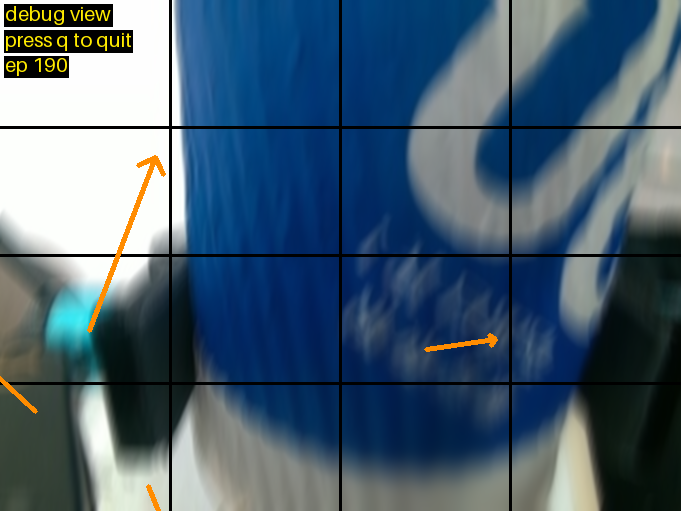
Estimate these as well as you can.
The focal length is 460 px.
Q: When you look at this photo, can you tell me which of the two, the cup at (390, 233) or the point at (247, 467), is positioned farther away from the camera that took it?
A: The point at (247, 467).
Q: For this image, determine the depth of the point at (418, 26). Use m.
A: About 0.044 m.
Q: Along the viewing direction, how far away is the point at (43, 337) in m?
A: About 0.075 m.
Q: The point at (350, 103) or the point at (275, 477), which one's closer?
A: The point at (350, 103).
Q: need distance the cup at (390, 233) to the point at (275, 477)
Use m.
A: About 0.044 m.
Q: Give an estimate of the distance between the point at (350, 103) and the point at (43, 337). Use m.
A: About 0.064 m.
